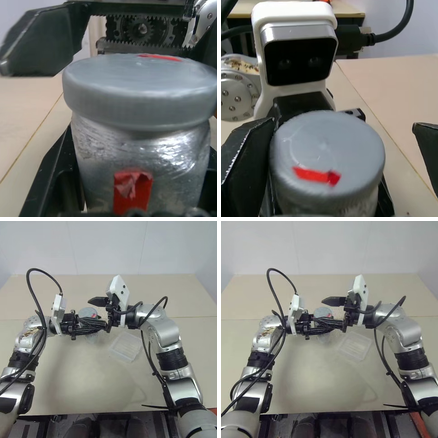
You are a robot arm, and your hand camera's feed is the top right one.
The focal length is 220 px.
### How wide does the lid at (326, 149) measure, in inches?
Around 1.7 inches.

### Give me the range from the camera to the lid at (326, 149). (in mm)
Around 84 millimeters.

